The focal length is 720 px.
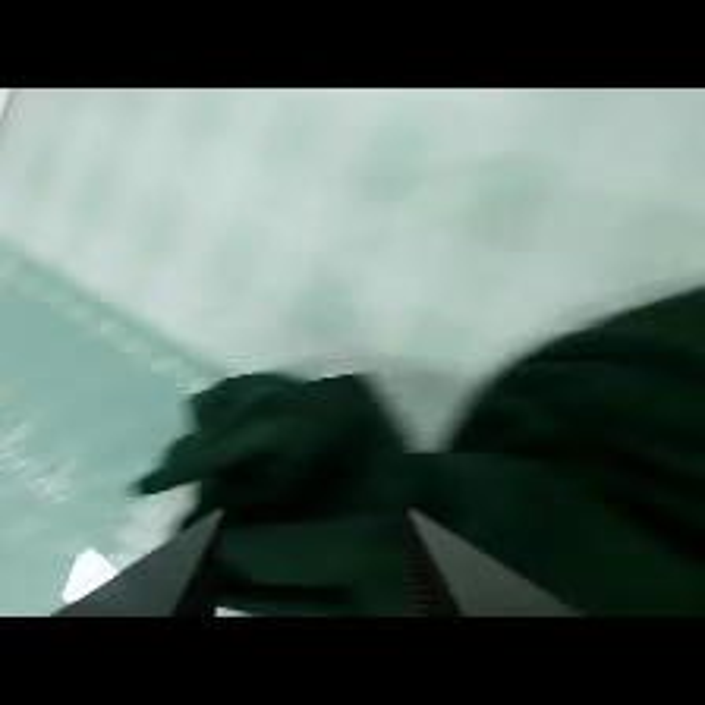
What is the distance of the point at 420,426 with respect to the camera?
34.3 centimetres

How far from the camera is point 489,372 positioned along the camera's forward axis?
0.325 m

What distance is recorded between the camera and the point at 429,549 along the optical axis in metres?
0.167

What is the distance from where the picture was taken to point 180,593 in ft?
0.489

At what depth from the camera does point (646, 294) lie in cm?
29.3

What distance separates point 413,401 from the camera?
13.63 inches

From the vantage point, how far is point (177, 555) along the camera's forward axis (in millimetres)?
160

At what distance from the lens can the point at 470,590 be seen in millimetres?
144
